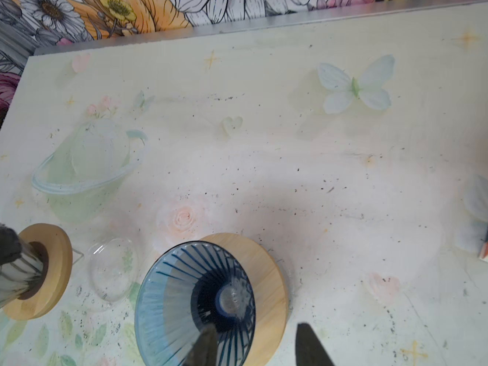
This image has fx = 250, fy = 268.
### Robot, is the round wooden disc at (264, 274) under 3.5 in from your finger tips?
Nope.

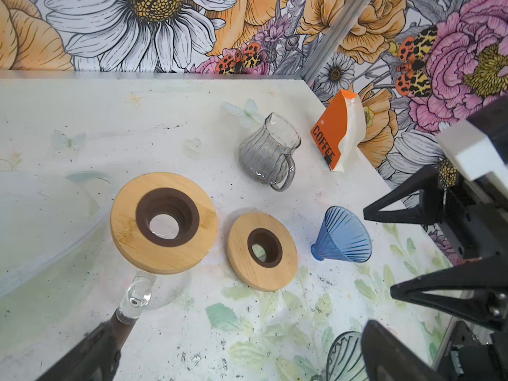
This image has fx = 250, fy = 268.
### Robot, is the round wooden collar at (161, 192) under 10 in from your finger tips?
Yep.

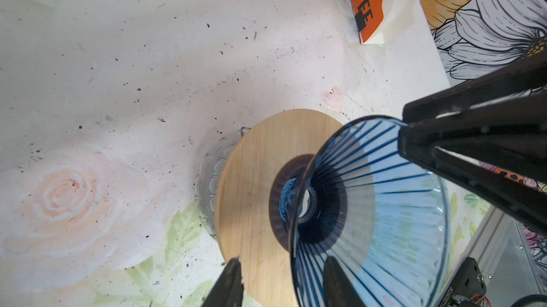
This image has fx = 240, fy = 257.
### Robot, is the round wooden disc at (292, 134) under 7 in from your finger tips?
Yep.

